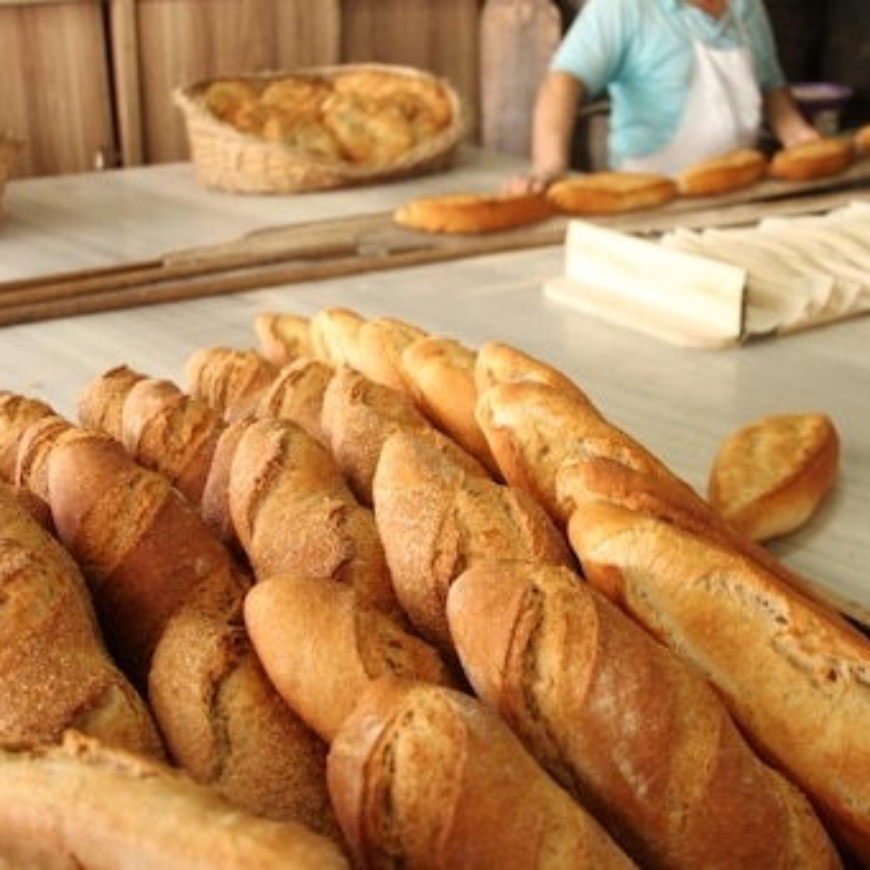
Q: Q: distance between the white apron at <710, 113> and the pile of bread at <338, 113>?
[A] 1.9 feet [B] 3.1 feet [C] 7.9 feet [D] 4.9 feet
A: B
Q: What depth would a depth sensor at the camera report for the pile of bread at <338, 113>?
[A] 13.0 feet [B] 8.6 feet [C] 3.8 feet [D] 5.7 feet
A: A
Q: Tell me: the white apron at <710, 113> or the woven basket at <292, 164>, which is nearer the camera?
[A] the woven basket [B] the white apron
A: A
